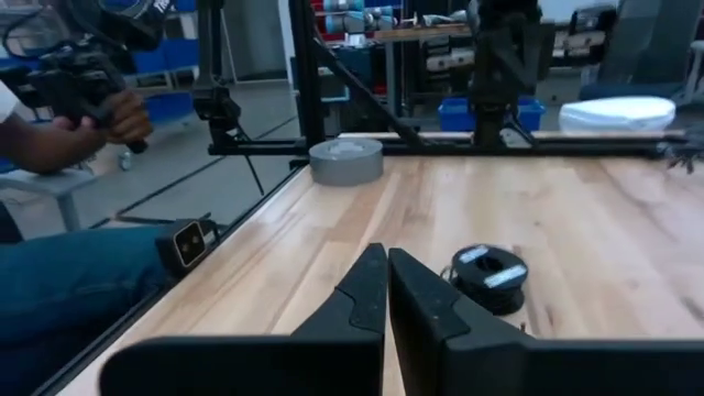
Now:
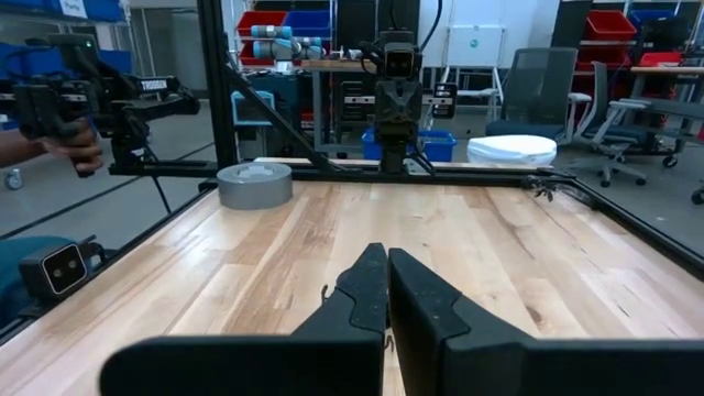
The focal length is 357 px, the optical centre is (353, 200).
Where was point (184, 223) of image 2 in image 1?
[282, 201]
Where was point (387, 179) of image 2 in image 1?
[482, 153]
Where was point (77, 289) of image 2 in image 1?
[199, 263]
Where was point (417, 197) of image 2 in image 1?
[518, 171]
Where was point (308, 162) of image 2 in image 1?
[397, 136]
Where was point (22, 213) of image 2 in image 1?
[134, 191]
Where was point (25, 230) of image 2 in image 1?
[137, 206]
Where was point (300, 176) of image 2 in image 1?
[390, 151]
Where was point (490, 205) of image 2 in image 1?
[607, 178]
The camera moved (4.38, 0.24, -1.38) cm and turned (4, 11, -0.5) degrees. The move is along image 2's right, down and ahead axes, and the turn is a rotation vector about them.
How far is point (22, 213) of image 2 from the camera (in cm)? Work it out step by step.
Match in image 1: (134, 191)
Lens distortion: small
With the camera's turn undone = (134, 191) rotated by (-4, -11, 0.5) degrees = (25, 214)
Disparity in x = 25 - 22 = 3 px, too small to triangulate
Estimated depth ≈ 245.4 cm
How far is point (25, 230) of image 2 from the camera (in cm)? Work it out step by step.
Match in image 1: (137, 206)
Lens distortion: small
With the camera's turn undone = (137, 206) rotated by (-4, -11, 0.5) degrees = (28, 231)
Disparity in x = 28 - 25 = 3 px, too small to triangulate
Estimated depth ≈ 224.0 cm
